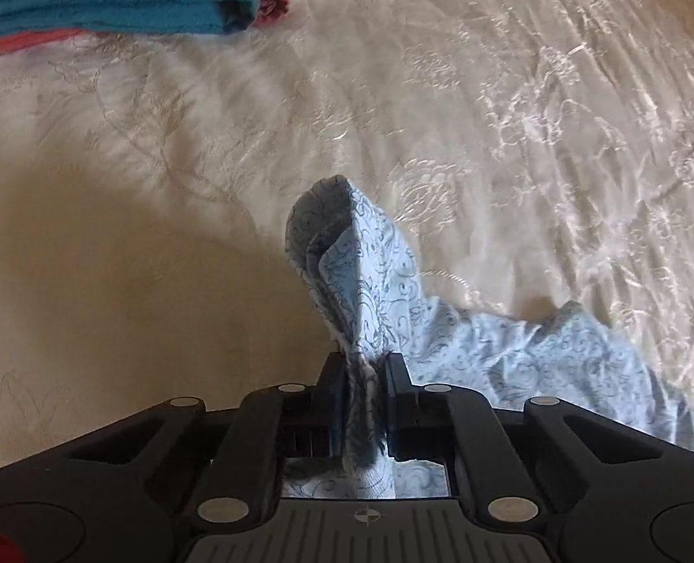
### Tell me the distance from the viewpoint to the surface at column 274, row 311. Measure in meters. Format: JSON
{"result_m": 0.260}

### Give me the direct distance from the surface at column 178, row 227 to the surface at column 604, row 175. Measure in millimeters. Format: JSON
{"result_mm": 357}

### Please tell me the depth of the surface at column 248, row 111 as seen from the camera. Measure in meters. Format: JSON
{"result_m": 0.305}

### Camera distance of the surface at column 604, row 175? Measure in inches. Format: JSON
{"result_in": 15.4}

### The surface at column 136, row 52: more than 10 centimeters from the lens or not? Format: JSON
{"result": true}

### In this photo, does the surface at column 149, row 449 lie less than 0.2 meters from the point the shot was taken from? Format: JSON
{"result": true}

